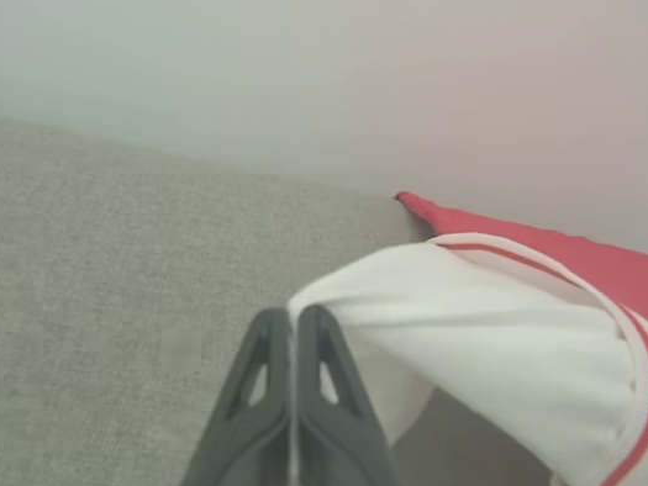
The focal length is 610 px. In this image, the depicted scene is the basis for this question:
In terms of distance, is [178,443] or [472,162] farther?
[472,162]

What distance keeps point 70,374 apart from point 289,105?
377mm

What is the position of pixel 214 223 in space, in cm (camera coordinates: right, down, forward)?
(-5.7, -1.0, 30.9)

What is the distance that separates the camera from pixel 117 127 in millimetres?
553

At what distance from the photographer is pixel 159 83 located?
1.740 feet

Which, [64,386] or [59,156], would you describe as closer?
[64,386]

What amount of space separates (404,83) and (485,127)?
8.7 cm

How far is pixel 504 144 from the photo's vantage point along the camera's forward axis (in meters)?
0.565

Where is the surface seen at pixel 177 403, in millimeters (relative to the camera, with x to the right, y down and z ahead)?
(-53, 57, 210)

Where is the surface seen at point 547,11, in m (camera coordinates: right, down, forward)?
(0.179, -0.187, 0.496)

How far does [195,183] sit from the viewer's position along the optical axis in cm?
34.4

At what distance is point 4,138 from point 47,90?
0.728ft

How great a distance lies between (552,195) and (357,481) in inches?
22.73

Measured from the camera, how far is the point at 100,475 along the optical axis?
0.595 ft

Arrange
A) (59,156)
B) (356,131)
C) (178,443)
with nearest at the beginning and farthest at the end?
(178,443) < (59,156) < (356,131)

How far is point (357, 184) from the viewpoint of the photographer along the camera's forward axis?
0.587m

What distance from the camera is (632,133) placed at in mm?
559

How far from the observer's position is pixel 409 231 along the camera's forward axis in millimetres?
356

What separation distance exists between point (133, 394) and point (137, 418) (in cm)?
1.1

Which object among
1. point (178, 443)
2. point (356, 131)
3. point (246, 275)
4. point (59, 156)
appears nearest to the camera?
point (178, 443)

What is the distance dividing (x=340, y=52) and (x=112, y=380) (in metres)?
0.379

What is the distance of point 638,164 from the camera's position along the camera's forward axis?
57.7cm
